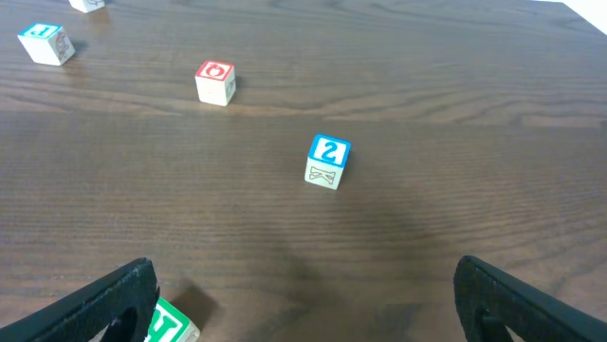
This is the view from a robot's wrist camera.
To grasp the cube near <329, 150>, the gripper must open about 1 inch.
